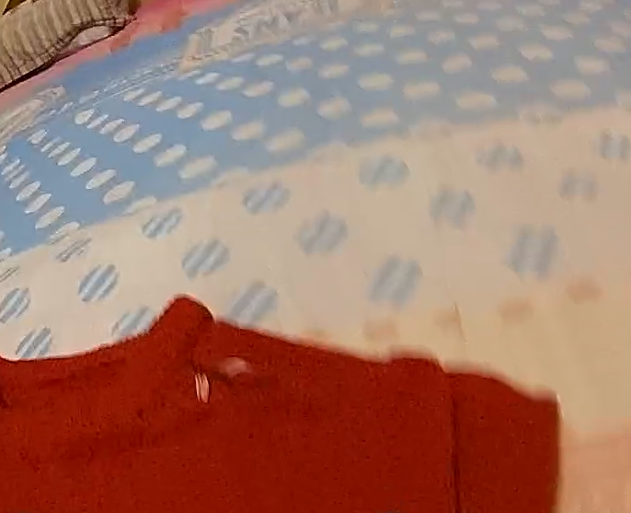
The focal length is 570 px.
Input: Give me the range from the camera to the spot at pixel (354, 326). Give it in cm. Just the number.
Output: 24.6
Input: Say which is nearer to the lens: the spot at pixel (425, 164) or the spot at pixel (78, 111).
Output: spot at pixel (425, 164)
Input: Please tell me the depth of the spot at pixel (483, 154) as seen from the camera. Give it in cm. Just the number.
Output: 32.3
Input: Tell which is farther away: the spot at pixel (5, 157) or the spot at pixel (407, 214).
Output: spot at pixel (5, 157)
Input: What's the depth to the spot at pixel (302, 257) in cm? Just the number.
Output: 29.5
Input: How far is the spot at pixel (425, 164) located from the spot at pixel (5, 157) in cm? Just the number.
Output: 61.8
